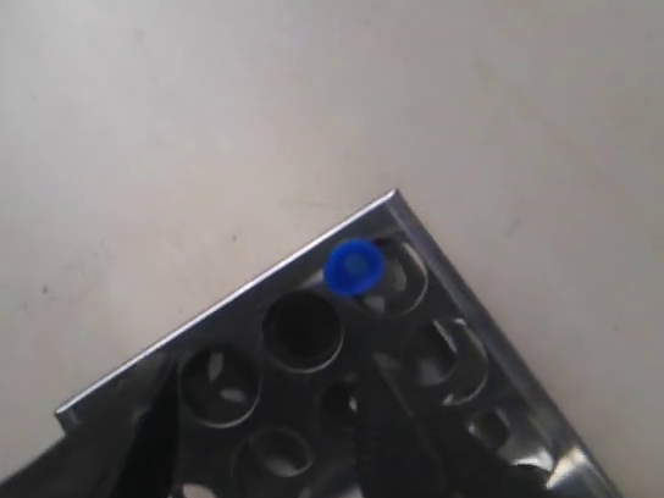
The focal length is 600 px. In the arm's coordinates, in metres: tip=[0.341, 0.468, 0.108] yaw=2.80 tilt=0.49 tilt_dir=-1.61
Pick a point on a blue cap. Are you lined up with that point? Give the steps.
Blue cap: at (353, 269)
Spot straight below the gripper: (289, 377)
Offset right in the picture ≈ 0.017 m
Offset up in the picture ≈ 0.028 m
Picture right, in the arm's axes = (cos(yaw), sin(yaw)) = (cos(2.80), sin(2.80)) = (-0.942, 0.335)
Picture up, in the arm's axes = (-sin(yaw), cos(yaw)) = (-0.335, -0.942)
Move = offset right × picture right + offset up × picture up = 0.017 × (-0.942, 0.335) + 0.028 × (-0.335, -0.942) = (-0.025, -0.021) m
Goal = tip + move = (0.341, 0.468) + (-0.025, -0.021) = (0.316, 0.447) m
Distance to move = √((-0.025)² + (-0.021)²) = 0.033 m
Lined up (within 0.02 m)? 0.033 ≥ 0.02, so no
